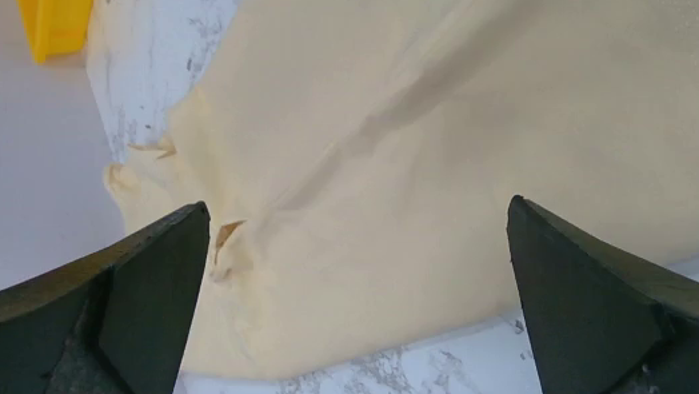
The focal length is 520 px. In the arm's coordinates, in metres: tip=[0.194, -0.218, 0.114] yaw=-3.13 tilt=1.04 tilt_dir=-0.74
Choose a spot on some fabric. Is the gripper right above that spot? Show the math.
Fabric: at (486, 15)
Spot straight below the gripper: (555, 152)
Offset right in the picture ~ -0.025 m
Offset up in the picture ~ 0.053 m
Picture right, in the arm's axes = (cos(yaw), sin(yaw)) = (cos(-3.13), sin(-3.13)) = (-1.000, -0.012)
Picture up, in the arm's axes = (-sin(yaw), cos(yaw)) = (0.012, -1.000)
Move = offset right * picture right + offset up * picture up = -0.025 * (-1.000, -0.012) + 0.053 * (0.012, -1.000) = (0.026, -0.053) m
Goal = tip + move = (0.194, -0.218) + (0.026, -0.053) = (0.220, -0.271) m
Distance to move = sqrt(0.026**2 + (-0.053)**2) = 0.059 m
Lined up (within 0.02 m)? 0.059 >= 0.02, so no
